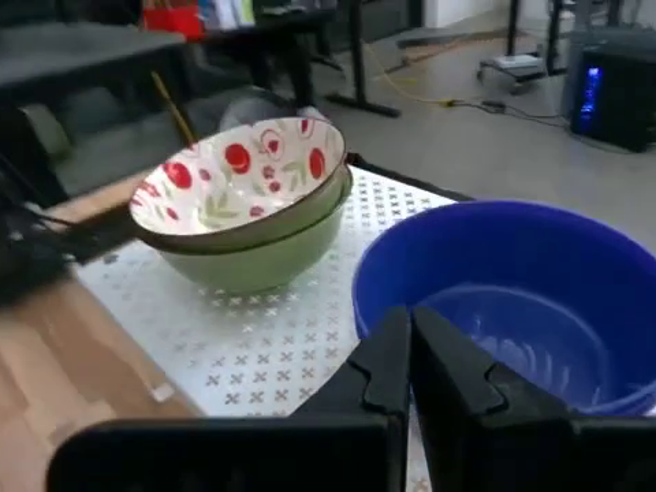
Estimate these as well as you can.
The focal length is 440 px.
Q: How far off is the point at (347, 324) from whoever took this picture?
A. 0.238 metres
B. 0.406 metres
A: A. 0.238 metres
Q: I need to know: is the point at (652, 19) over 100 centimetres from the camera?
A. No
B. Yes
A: B. Yes
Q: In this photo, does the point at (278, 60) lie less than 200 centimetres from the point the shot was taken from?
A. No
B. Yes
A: A. No
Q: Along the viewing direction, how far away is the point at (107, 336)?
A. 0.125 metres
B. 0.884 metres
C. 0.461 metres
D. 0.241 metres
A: C. 0.461 metres
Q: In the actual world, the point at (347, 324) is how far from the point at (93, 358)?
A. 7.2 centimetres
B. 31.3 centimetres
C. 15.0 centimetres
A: B. 31.3 centimetres
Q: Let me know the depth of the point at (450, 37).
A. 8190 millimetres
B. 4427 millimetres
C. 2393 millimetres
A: B. 4427 millimetres
